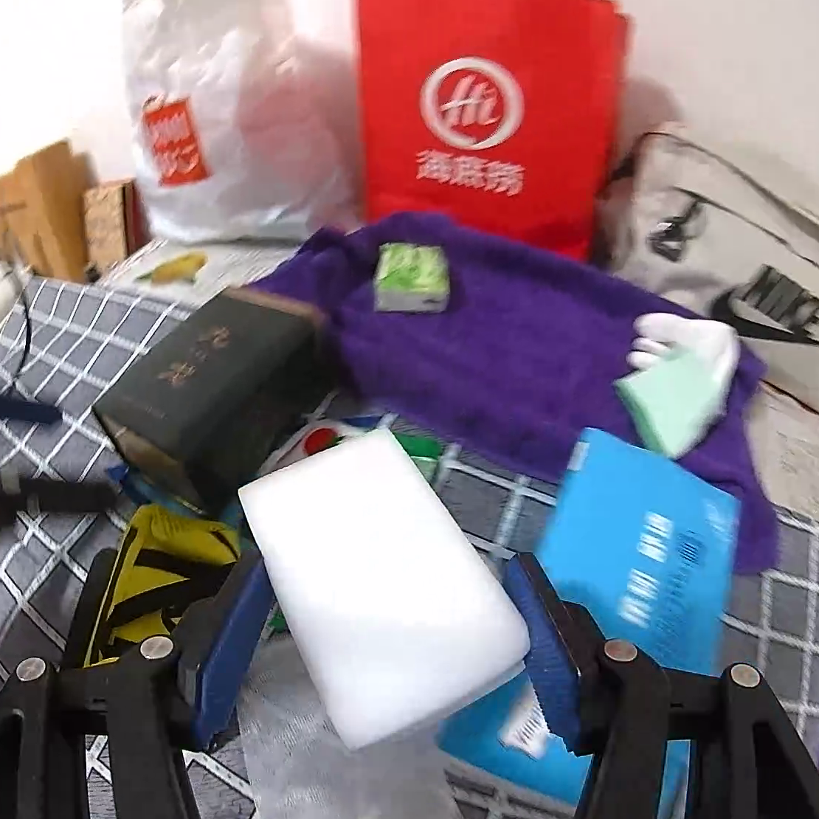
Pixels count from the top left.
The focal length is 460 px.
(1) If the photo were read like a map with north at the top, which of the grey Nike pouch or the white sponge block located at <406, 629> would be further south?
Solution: the white sponge block
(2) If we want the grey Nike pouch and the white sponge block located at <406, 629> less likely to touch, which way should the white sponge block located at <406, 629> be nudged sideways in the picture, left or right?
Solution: left
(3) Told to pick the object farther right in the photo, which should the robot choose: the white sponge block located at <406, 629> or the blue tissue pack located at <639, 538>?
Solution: the blue tissue pack
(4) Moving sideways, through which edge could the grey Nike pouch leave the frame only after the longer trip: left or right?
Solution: left
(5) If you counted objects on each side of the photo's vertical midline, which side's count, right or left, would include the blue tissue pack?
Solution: right
